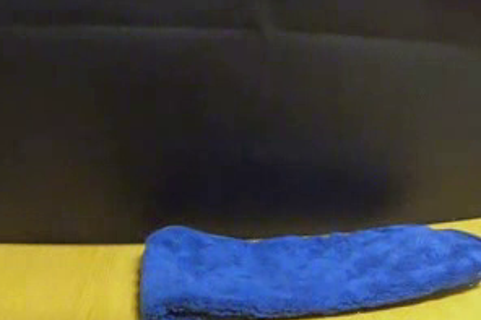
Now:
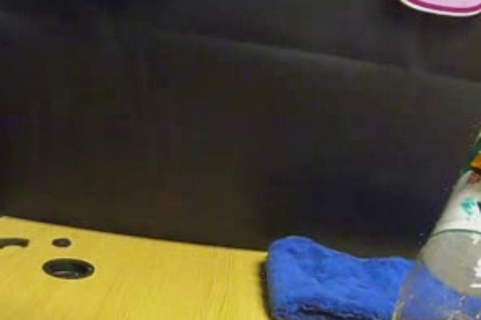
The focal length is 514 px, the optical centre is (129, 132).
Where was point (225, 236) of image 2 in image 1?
[105, 232]
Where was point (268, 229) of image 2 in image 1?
[148, 220]
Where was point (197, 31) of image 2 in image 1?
[21, 21]
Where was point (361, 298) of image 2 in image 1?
[241, 290]
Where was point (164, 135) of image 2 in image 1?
[11, 136]
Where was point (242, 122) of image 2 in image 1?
[88, 112]
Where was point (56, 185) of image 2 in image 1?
out of view
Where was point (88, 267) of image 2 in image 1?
out of view
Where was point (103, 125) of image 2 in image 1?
out of view
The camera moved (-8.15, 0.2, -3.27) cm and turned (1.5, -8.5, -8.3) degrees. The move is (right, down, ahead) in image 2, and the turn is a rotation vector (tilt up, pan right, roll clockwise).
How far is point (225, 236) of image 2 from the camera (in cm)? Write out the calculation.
Same point in image 1: (105, 232)
Lens distortion: too large to triangulate
Depth by eye ≈ 58.6 cm
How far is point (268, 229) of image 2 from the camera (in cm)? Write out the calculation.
Same point in image 1: (148, 220)
Lens distortion: too large to triangulate
Depth by eye ≈ 56.7 cm
